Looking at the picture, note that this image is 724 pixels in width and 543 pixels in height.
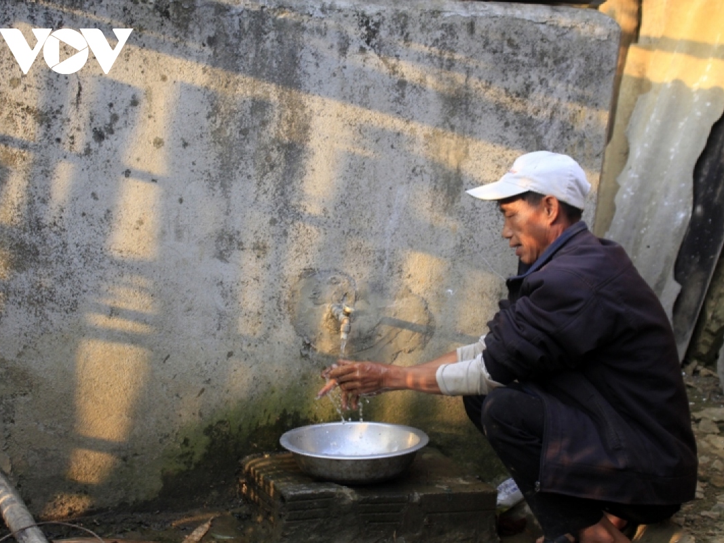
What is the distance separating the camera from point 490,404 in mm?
2770

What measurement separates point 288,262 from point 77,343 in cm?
86

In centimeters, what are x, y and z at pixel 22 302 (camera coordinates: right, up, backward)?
(-124, -11, -318)

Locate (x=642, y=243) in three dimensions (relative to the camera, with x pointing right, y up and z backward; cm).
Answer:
(183, 18, -557)

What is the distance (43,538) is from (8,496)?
0.32 meters

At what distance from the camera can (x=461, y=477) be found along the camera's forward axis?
3.35m

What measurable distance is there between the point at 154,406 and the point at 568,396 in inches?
63.0

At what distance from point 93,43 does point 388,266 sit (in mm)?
1410

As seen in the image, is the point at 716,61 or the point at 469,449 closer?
the point at 469,449

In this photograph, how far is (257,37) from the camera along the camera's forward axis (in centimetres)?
328

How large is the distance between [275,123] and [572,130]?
1.25 meters

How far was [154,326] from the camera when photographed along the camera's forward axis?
3319 mm

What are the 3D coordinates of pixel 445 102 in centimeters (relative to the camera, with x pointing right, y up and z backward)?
(34, 69, -349)

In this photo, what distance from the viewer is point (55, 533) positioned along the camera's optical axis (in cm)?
326

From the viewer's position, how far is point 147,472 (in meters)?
3.39

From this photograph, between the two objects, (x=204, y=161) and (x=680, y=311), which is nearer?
(x=204, y=161)

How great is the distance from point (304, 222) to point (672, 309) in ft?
9.85

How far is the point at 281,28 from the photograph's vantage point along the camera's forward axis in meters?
3.29

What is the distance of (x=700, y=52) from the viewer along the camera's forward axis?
18.2 ft

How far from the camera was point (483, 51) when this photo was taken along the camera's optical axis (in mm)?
3490

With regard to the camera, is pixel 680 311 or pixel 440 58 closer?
pixel 440 58
